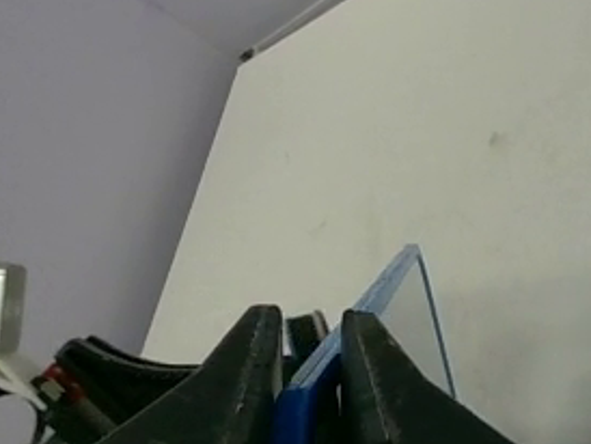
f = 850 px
From the camera's point of view, is pixel (225,44) or pixel (39,304) farther away? Tell me briefly. Answer: Pixel (225,44), by depth.
From the camera's point of view, is pixel (568,389) or pixel (141,179) farther away? Tell me briefly. Answer: Pixel (141,179), by depth.
From the camera's point of view, is pixel (344,298) or pixel (246,37) farther away? Tell me briefly. Answer: Pixel (246,37), by depth.
Depth to pixel (119,274), please. No need to be exact. Tell me briefly. Answer: Maybe 976 millimetres.
